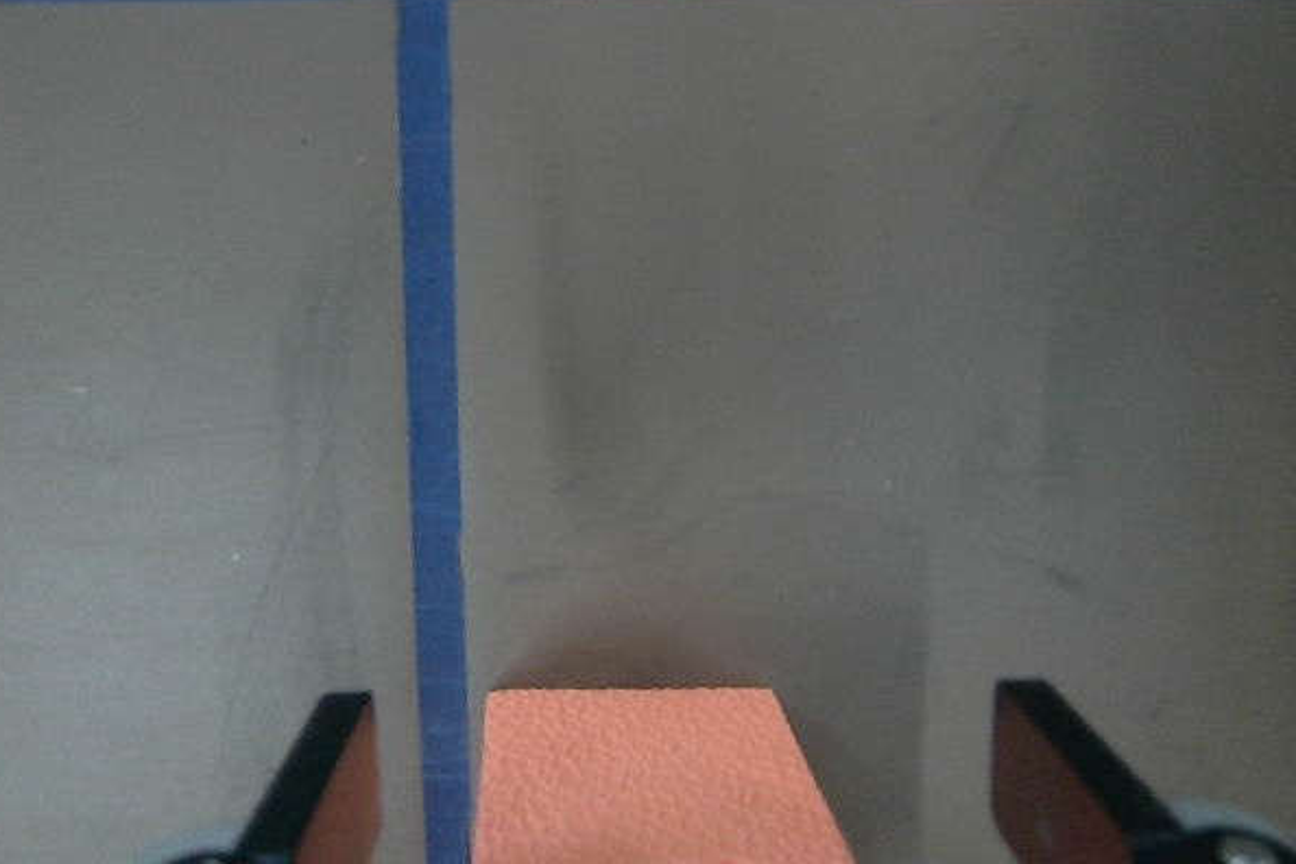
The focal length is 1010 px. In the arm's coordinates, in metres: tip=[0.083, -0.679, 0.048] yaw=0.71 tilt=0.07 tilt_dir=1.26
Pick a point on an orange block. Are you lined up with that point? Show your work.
Orange block: pixel (594, 775)
Where the gripper would land: (649, 613)
Gap right in the picture ≈ -0.013 m
Gap up in the picture ≈ -0.018 m
Picture right, in the arm's axes = (cos(yaw), sin(yaw)) = (cos(0.71), sin(0.71)) = (0.758, 0.652)
Picture up, in the arm's axes = (-sin(yaw), cos(yaw)) = (-0.652, 0.758)
Move = gap right × picture right + gap up × picture up = -0.013 × (0.758, 0.652) + (-0.018) × (-0.652, 0.758) = (0.002, -0.022) m
Goal = tip + move = (0.083, -0.679) + (0.002, -0.022) = (0.085, -0.701) m
Length of the move = √(0.002² + (-0.022)²) = 0.022 m
Lined up (within 0.02 m)? 0.022 ≥ 0.02, so no
